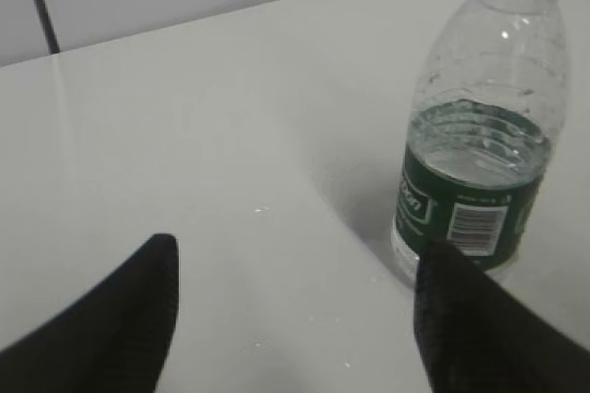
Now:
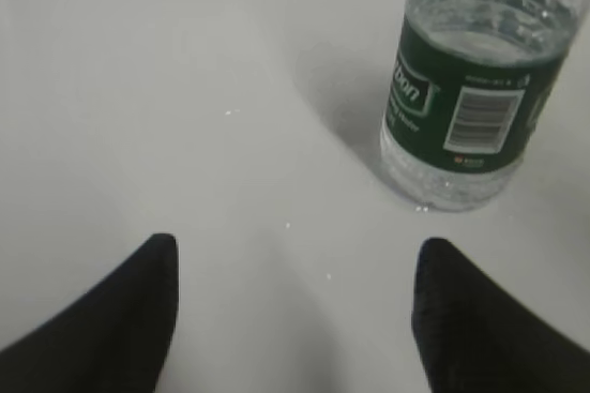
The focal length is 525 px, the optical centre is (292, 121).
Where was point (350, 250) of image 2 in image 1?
[366, 340]
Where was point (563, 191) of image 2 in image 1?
[556, 285]
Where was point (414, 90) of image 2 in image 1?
[417, 202]
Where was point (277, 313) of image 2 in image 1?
out of view
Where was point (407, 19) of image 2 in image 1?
[408, 145]
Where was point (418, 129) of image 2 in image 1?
[422, 234]
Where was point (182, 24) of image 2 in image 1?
[216, 124]
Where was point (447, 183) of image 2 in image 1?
hidden
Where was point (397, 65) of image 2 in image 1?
[402, 179]
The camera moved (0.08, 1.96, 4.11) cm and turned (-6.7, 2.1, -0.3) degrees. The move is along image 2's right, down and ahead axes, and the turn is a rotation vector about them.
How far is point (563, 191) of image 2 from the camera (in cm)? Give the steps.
Match in image 1: (556, 285)
Lens distortion: small
Corrected for the turn = (556, 285) rotated by (6.7, -2.1, 0.3) degrees = (525, 219)
Disparity in x = 525 − 563 = -38 px
Pixels from centre = 525 − 292 = 233 px
Depth = (focal length × move right − pixels from centre × move ahead) / disparity = (525 × 0.08 − 233 × 4.11) / (-38) = (42 − 957.63) / (-38) = -915.63 / (-38) = 24.1 cm
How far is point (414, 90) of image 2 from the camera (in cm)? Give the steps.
Match in image 1: (417, 202)
Lens distortion: small
Corrected for the turn = (417, 202) rotated by (6.7, -2.1, 0.3) degrees = (395, 140)
Disparity in y = 140 − 90 = 50 px
Pixels from centre = 140 − 121 = 19 px
Depth = (focal length × move down − pixels from centre × move ahead) / disparity = (525 × 1.96 − 19 × 4.11) / 50 = (1029 − 78.09) / 50 = 950.91 / 50 = 19.0 cm
